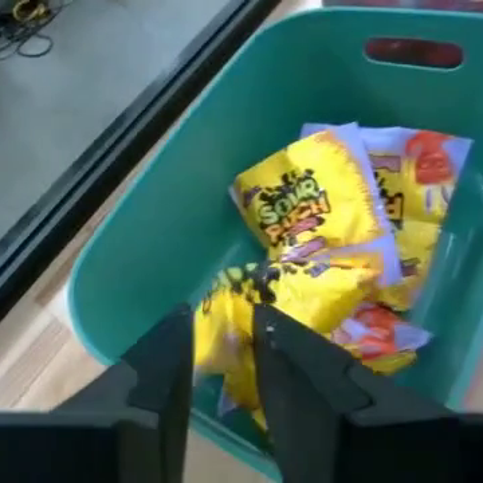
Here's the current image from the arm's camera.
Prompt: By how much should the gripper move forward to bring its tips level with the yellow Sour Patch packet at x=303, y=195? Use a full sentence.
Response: Counting only the direction the gripper points, the yellow Sour Patch packet at x=303, y=195 is ahead of the jaw tips by 10.6 centimetres.

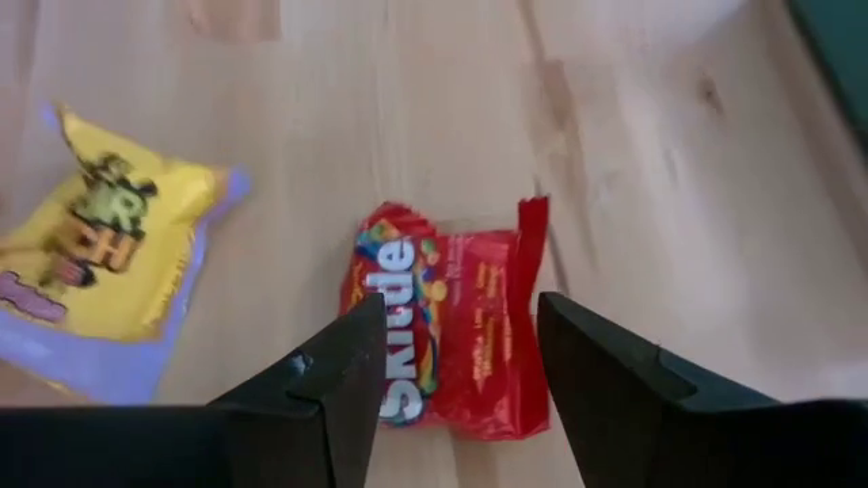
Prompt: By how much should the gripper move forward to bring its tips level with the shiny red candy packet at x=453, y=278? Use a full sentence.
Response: Counting only the direction the gripper points, the shiny red candy packet at x=453, y=278 is ahead of the jaw tips by 2.1 centimetres.

